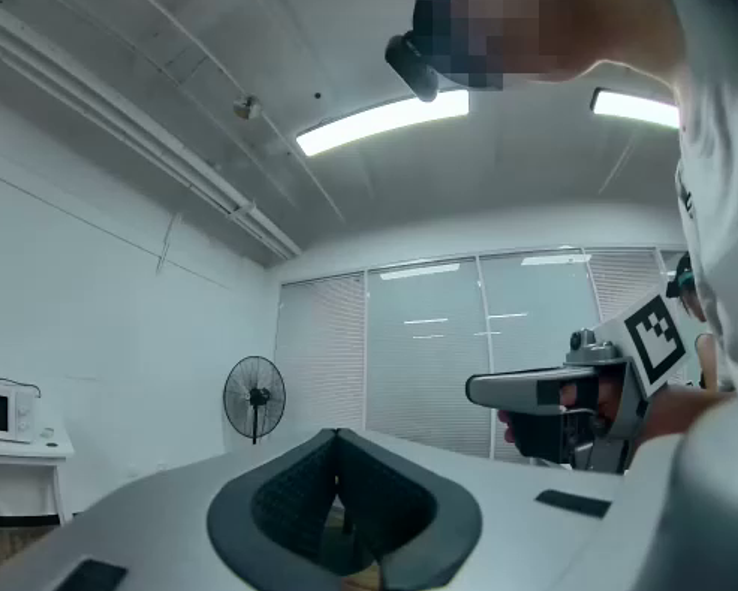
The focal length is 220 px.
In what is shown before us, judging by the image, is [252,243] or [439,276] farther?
[252,243]

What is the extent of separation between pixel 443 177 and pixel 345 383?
271.3 centimetres

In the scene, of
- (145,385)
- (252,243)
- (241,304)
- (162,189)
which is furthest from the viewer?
(252,243)

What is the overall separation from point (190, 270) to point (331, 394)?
192.4cm

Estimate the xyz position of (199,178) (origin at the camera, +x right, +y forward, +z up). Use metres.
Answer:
(-1.410, 1.547, 1.063)

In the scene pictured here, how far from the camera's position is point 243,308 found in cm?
246.8

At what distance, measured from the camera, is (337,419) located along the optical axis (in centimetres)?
203.2

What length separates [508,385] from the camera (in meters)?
0.16

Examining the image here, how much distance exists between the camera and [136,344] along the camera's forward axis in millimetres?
1217

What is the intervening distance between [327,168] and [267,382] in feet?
8.78

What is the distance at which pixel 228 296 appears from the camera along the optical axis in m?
2.27

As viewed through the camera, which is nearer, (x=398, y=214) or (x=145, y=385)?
(x=145, y=385)

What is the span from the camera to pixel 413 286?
2.33 metres

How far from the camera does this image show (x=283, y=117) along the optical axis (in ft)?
6.35

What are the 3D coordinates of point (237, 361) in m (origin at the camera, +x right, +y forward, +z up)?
(-1.510, 2.251, -0.742)

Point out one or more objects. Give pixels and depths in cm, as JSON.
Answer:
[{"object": "standing fan", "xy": [256, 397], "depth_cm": 191.6}]

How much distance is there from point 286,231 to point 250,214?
1085 mm

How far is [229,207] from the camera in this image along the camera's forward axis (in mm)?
1919
